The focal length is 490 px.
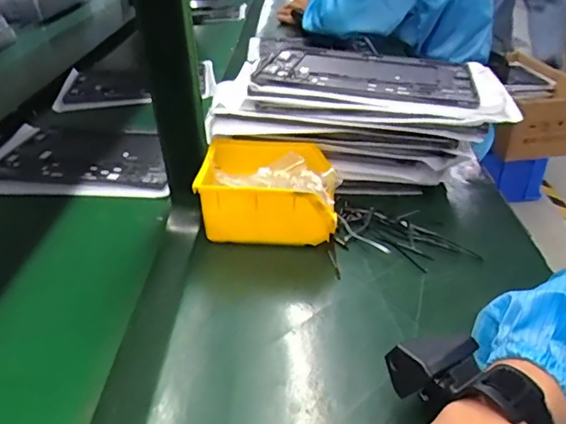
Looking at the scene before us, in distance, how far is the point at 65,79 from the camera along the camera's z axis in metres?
0.949

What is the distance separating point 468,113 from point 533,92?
157.3 cm

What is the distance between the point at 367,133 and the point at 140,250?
274 millimetres

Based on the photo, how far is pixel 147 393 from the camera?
0.353 meters

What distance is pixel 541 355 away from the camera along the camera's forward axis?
319 mm

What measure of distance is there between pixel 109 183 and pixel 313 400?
0.397 meters

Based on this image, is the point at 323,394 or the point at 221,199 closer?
the point at 323,394

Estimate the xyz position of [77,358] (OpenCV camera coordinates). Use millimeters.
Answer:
(-173, 123, 408)

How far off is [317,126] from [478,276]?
22.7cm

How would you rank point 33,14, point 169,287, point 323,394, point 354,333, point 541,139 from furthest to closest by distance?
point 541,139 > point 33,14 > point 169,287 > point 354,333 > point 323,394

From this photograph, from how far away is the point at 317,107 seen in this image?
533 mm

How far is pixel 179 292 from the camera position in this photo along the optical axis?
454mm

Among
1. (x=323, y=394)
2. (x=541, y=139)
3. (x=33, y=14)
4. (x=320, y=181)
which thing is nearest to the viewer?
(x=323, y=394)

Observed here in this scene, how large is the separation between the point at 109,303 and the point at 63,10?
52.48 inches

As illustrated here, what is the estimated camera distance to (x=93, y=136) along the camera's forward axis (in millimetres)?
747

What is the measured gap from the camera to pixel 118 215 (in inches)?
21.74

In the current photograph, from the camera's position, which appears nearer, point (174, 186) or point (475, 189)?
point (174, 186)

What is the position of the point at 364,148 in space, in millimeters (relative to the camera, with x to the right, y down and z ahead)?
(92, -72, 548)

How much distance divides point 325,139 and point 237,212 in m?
0.139

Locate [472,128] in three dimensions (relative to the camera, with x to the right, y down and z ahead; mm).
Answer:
(204, -90, 524)

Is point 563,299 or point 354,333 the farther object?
point 354,333

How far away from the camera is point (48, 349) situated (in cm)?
41.1

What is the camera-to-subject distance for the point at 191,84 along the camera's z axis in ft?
1.570
